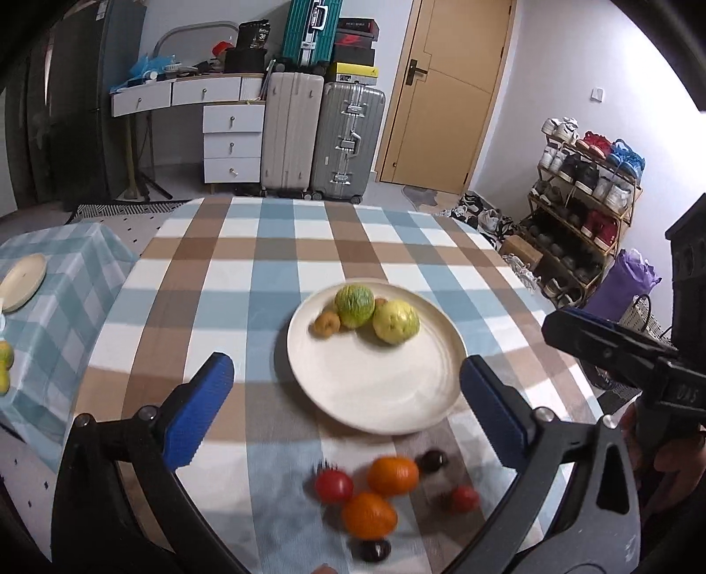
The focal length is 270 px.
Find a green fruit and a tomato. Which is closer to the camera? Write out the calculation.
Green fruit: at (354, 300), depth: about 32.8 cm
Tomato: at (334, 485), depth: about 17.7 cm
Compare the depths: 17.7 < 32.8
Closer to the camera: tomato
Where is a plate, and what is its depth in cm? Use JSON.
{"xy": [378, 387], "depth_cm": 27.6}
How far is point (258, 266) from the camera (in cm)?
42.0
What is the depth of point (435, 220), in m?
0.682
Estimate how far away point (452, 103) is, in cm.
197.1
